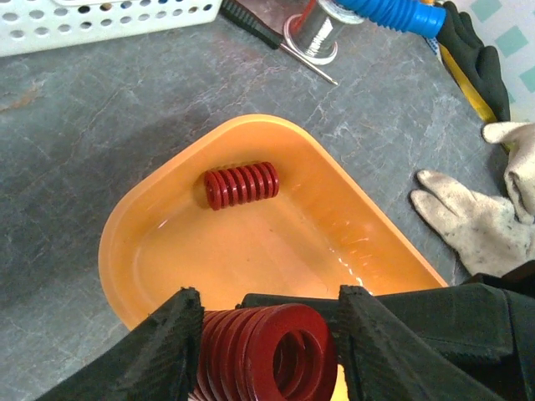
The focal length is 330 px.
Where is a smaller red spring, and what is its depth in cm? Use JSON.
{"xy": [242, 185], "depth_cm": 24.0}
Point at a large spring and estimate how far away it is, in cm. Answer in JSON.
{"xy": [267, 355], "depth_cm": 7.9}
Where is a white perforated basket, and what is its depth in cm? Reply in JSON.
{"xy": [100, 21], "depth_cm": 24.8}
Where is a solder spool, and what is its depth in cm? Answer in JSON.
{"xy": [316, 32], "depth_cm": 32.0}
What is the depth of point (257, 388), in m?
0.076
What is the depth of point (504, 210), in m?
0.338
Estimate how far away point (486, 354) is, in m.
0.080
